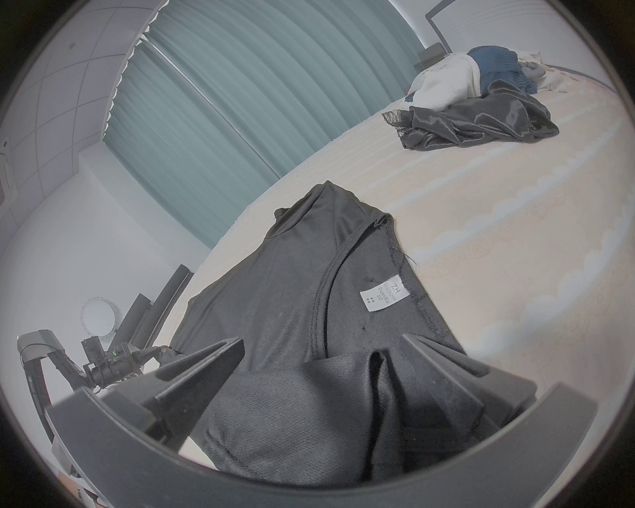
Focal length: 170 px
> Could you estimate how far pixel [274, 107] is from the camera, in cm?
114.2
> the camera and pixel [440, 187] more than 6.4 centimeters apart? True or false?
True
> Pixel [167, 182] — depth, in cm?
164.9
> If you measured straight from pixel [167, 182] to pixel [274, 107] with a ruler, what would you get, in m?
1.650
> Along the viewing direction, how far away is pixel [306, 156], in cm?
141.1
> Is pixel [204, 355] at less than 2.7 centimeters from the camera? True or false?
False
